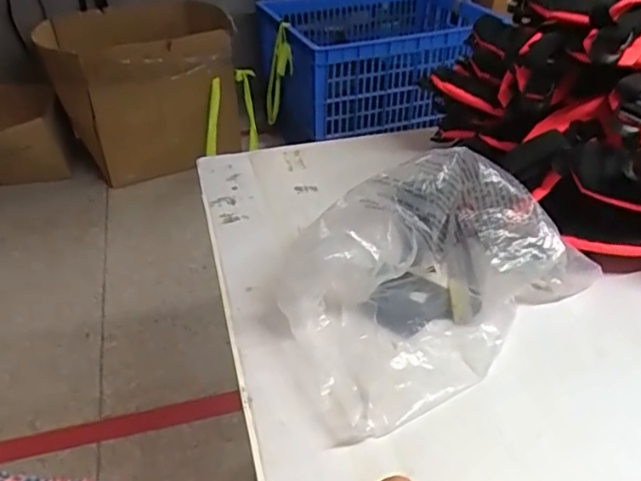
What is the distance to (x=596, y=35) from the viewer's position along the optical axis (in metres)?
0.58

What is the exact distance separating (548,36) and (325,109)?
1700 mm

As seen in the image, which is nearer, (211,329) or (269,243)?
(269,243)

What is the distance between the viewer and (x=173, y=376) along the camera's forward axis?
4.735 feet

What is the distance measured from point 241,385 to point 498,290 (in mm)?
259

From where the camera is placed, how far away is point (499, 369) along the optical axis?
1.717ft

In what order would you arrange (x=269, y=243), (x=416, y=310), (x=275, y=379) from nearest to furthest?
(x=275, y=379)
(x=416, y=310)
(x=269, y=243)

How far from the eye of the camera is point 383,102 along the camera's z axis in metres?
2.56

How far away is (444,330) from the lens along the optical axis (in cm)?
56.2

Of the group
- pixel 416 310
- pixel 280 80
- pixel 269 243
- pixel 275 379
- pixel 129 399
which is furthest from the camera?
pixel 280 80

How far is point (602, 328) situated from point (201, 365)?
106.6 centimetres

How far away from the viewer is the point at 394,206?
0.55 meters

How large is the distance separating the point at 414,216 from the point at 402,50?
2.12m

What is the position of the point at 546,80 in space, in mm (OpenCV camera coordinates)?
(256, -181, 647)

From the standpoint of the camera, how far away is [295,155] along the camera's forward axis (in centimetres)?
85.6

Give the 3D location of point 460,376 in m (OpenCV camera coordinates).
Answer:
(0.127, 0.123, 0.518)

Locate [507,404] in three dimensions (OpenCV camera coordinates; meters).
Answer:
(0.164, 0.143, 0.499)

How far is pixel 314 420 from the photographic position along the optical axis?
1.576 feet

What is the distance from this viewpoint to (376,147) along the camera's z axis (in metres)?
0.88

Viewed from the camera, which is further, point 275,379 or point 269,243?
point 269,243

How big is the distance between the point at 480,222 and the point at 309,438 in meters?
0.26

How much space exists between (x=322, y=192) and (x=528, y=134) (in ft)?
0.90

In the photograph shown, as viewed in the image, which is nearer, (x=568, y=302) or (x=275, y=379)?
(x=275, y=379)
